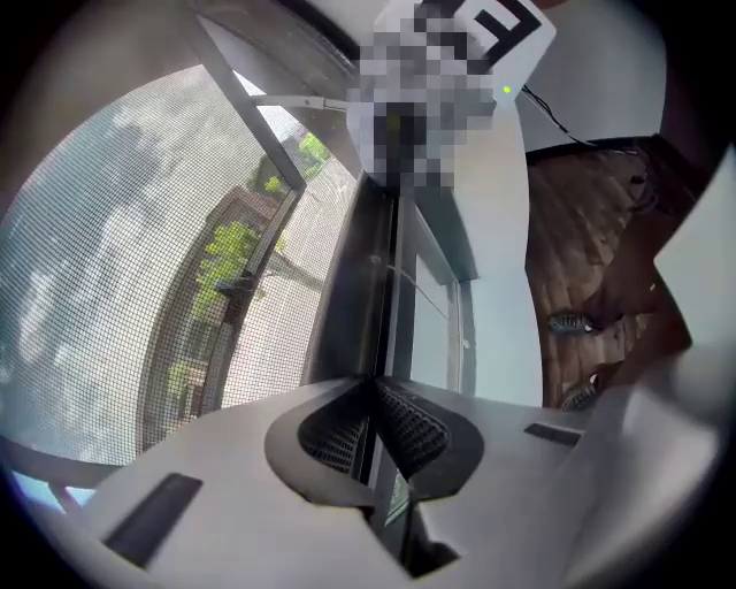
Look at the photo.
So how far away from us is the bar at pixel [361, 289] in this picture? Roughly is fine.

0.13 metres.

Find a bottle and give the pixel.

Not found.

